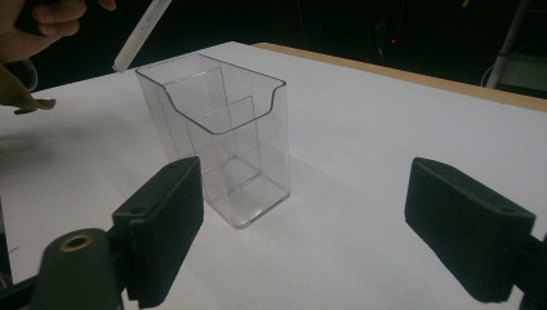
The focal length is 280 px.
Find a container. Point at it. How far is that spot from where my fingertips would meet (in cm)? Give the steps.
Where the fingertips would meet: pixel (295, 171), depth ≈ 11.2 cm
Container: pixel (192, 91), depth ≈ 24.4 cm
Forward = object depth - fingertip depth = 24.4 - 11.2 = 13.2 cm
Right of the fingertips ≈ -7.9 cm
Down from the fingertips ≈ -6.2 cm
Straight-line distance = sqrt(forward^2 + right^2 + down^2) = sqrt(13.2^2 + (-7.9)^2 + (-6.2)^2) = 16.6 cm
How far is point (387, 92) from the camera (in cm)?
41.1
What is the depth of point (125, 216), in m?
0.061
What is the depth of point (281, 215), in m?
0.226
